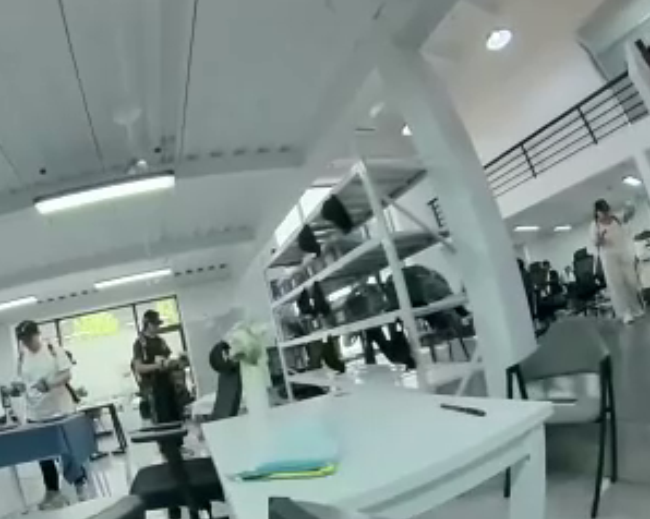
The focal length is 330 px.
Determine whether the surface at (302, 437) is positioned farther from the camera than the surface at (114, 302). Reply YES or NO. NO
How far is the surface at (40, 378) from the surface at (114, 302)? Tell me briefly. Just about 2.71 metres.
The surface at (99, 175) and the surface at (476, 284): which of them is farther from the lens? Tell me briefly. The farther one is the surface at (99, 175).
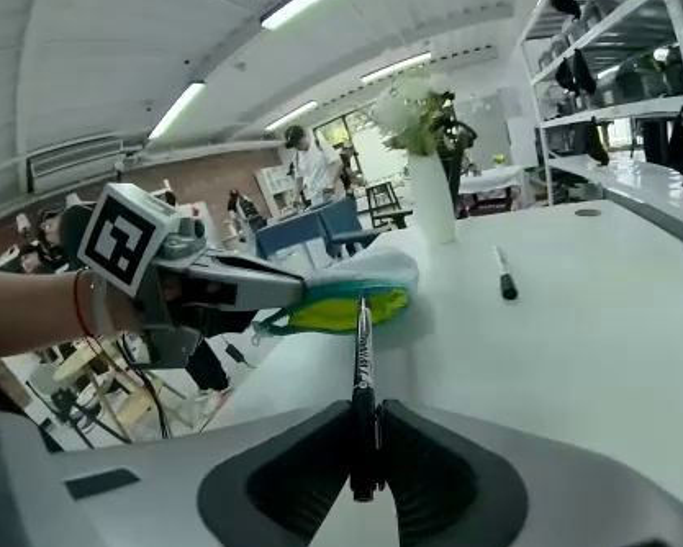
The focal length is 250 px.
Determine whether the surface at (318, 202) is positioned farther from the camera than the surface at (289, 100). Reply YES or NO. NO
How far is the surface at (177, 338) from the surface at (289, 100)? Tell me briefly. Just about 4.78 metres.
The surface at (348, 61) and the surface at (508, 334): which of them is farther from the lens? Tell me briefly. The farther one is the surface at (348, 61).
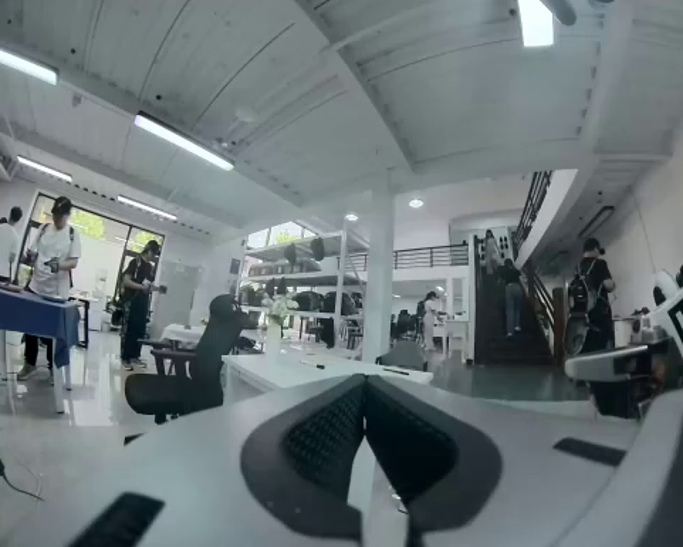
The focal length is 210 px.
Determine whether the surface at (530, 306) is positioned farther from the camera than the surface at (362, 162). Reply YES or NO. YES
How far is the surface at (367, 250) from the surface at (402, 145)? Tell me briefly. Just about 1.29 metres.
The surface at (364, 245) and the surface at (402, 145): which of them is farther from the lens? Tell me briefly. The farther one is the surface at (364, 245).
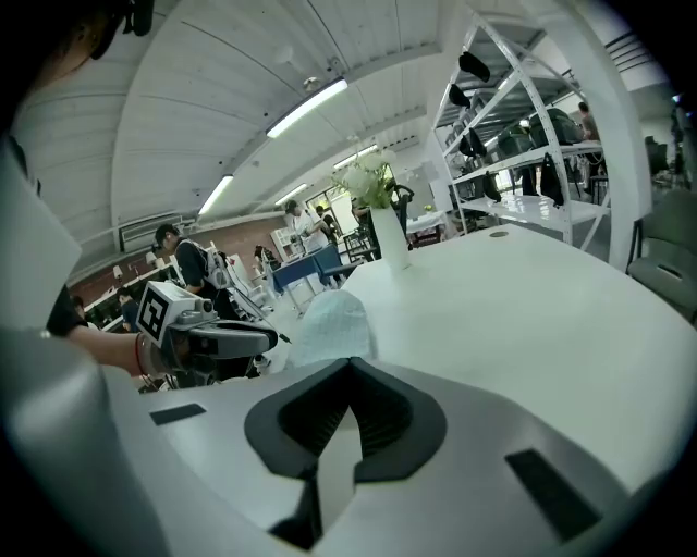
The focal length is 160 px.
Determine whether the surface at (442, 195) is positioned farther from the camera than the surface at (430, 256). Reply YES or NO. YES
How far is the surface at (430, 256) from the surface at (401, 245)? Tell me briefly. Just about 0.11 metres.
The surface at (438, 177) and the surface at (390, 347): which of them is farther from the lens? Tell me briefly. The farther one is the surface at (438, 177).
